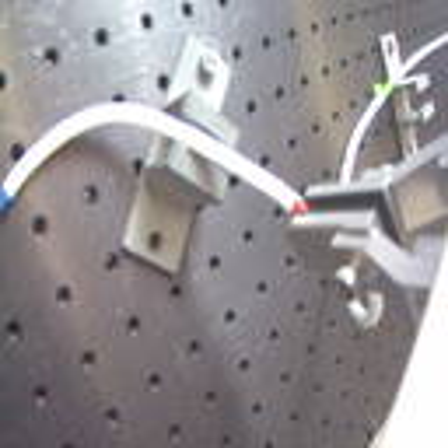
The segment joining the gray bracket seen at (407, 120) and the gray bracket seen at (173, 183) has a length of 9.3 inches.
